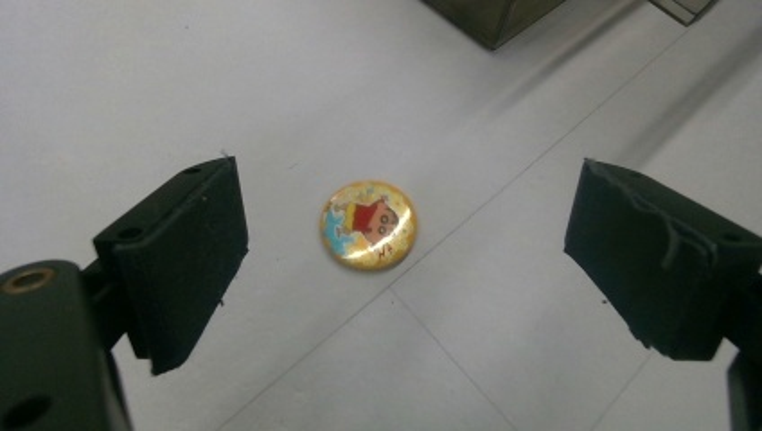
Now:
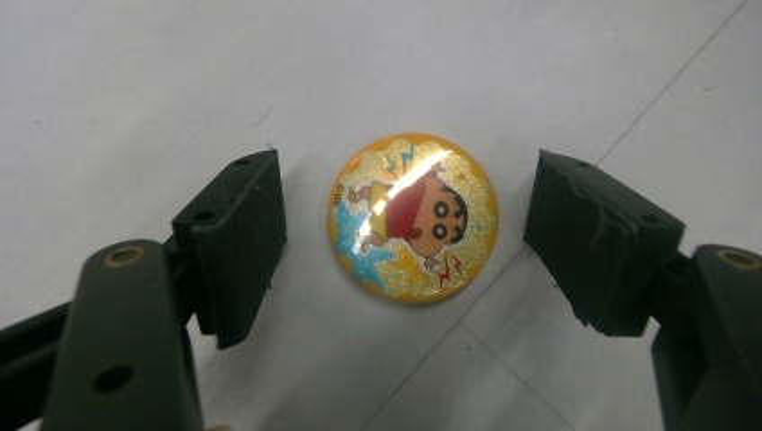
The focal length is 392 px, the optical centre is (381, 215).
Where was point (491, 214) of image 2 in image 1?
[412, 224]
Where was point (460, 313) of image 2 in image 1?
[390, 280]
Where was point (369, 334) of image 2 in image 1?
[334, 286]
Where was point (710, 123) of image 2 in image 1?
[542, 194]
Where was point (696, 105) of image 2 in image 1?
[534, 184]
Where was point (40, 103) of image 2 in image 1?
[173, 146]
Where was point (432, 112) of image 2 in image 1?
[387, 172]
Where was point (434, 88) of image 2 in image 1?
[390, 161]
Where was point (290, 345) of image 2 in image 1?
[287, 288]
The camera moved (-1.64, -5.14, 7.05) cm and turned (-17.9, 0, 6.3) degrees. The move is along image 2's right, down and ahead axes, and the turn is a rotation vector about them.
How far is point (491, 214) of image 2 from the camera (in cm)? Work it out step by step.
Match in image 1: (412, 224)
Lens distortion: small
Corrected for the turn = (412, 224) rotated by (17.9, 0, -6.3) degrees = (407, 95)
Parallax in y = 95 − 214 = -119 px
Pixels from centre = 95 − 215 = -120 px
Depth = (focal length × move down − pixels from centre × move ahead) ÷ parallax = (392 × (-5.14) − (-120) × 7.05) ÷ (-119) = (-2014.88 − (-846)) ÷ (-119) = -1168.88 ÷ (-119) = 9.8 cm
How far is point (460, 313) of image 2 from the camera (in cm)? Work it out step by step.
Match in image 1: (390, 280)
Lens distortion: small
Corrected for the turn = (390, 280) rotated by (17.9, 0, -6.3) degrees = (390, 155)
Parallax in y = 155 − 313 = -158 px
Pixels from centre = 155 − 215 = -60 px
Depth = (focal length × move down − pixels from centre × move ahead) ÷ parallax = (392 × (-5.14) − (-60) × 7.05) ÷ (-158) = (-2014.88 − (-423)) ÷ (-158) = -1591.88 ÷ (-158) = 10.1 cm
